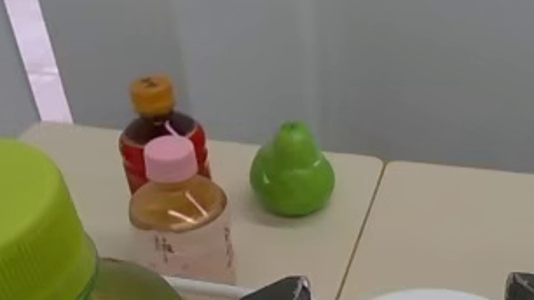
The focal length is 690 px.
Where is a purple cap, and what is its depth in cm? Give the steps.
Position in the image: (168, 156)
Edges: (145, 159), (196, 159)
Apparent span = 196 - 145 = 51 px
Real span: about 2.9 cm
Distance from the camera = focal length * real span / apparent span = 690 * 2.9 / 51 = 39.2 cm
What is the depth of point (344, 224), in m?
0.56
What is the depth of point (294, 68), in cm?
89.4
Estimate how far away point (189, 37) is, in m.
0.83
